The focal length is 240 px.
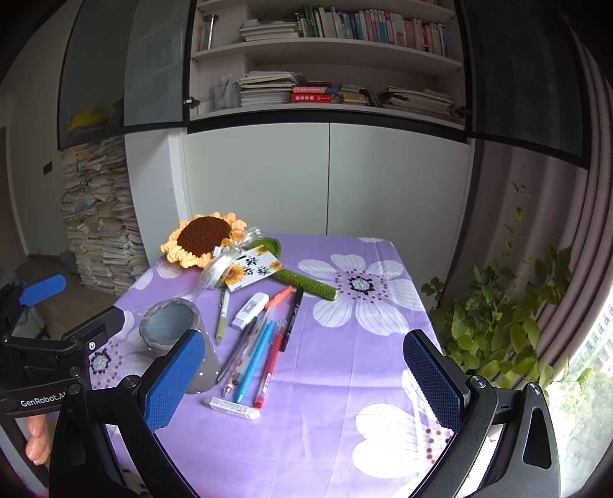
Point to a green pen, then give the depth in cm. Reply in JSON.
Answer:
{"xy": [222, 318], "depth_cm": 34.5}

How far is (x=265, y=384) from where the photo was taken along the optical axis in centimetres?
25.0

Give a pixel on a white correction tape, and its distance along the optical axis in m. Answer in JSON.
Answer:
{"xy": [250, 305], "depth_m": 0.359}

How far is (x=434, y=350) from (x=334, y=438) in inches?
7.28

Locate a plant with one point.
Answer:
(510, 318)

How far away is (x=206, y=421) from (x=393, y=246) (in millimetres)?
543

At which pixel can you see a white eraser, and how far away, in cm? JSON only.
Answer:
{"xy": [231, 407], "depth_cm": 21.1}

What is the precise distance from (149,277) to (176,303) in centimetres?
29.4

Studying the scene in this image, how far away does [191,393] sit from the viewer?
22.9cm

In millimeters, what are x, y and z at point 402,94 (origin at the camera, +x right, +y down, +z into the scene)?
(368, -633, 667)

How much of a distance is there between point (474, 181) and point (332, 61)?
76.8 centimetres

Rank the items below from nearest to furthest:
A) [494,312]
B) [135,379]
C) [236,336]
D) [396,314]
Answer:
1. [135,379]
2. [236,336]
3. [396,314]
4. [494,312]

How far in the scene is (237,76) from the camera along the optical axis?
0.643 meters

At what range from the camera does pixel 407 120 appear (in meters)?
0.631

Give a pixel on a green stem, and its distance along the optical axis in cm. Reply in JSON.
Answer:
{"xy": [307, 285], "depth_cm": 40.8}

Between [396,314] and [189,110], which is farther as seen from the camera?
[189,110]

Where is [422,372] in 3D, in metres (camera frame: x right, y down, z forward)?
(0.050, 0.047, 0.084)

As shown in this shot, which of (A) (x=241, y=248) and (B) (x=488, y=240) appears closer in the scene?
(A) (x=241, y=248)

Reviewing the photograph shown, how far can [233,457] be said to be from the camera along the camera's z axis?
0.169 metres

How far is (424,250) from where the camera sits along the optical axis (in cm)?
84.8

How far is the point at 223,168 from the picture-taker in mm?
746

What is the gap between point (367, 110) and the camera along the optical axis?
0.631 m
